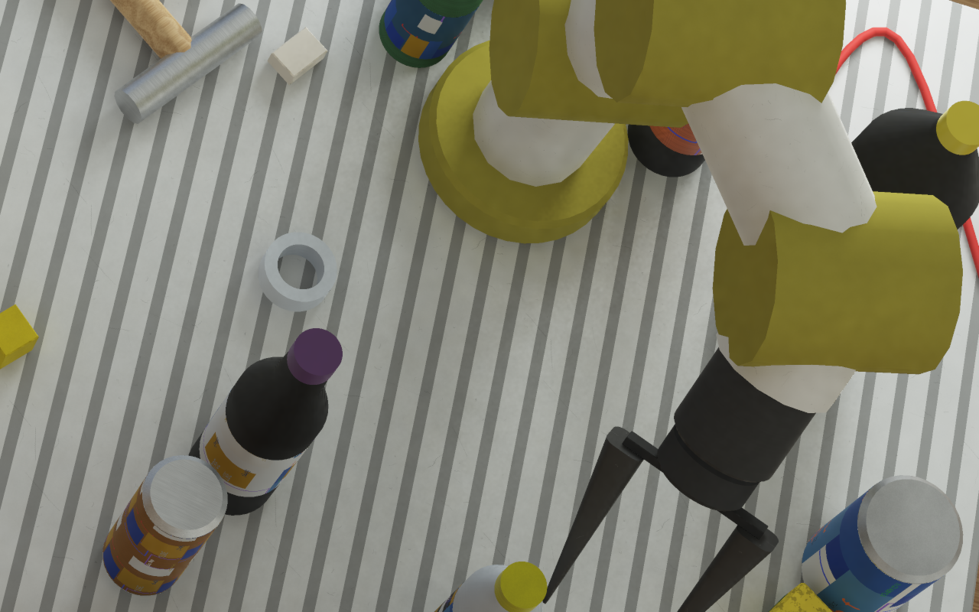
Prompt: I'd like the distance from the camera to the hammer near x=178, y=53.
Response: 2.46 meters.

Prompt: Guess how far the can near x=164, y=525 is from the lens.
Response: 2.23 meters.

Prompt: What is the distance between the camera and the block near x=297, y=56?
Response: 2.50 meters.

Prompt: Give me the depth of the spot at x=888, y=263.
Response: 2.17 meters.

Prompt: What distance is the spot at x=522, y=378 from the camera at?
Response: 2.48 meters.

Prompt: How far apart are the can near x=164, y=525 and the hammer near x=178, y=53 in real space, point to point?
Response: 0.38 meters.

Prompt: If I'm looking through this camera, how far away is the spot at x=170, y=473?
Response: 2.24 meters.

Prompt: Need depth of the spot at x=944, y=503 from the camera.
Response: 2.41 meters.

